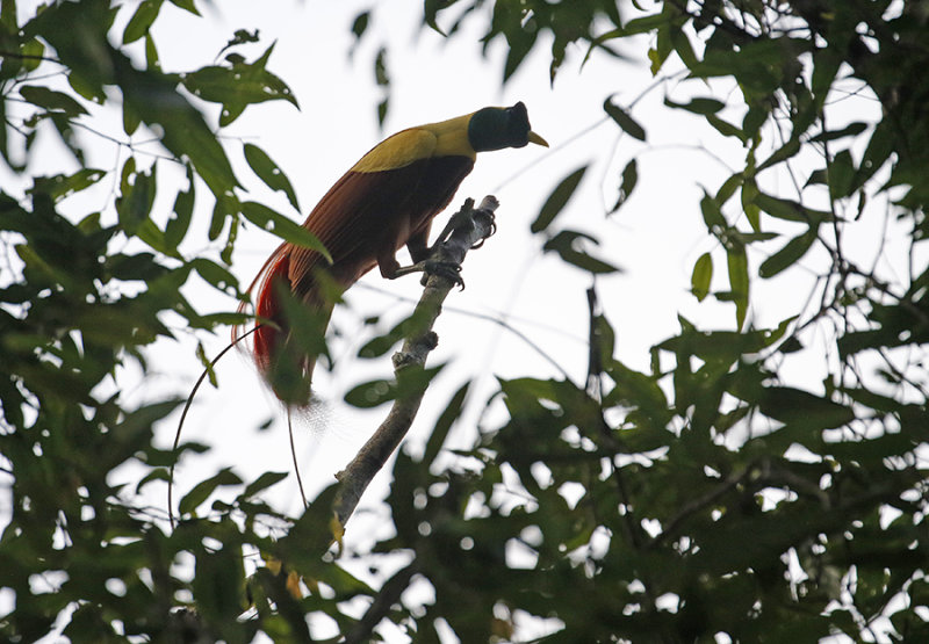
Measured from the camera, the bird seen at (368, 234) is 125.0 cm away.
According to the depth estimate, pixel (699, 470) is 74.1 cm from the camera.
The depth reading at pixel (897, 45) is 72.5 cm.
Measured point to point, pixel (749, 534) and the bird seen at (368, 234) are 62.6 cm apart.
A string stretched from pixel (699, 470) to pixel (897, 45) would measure 24.4 cm.
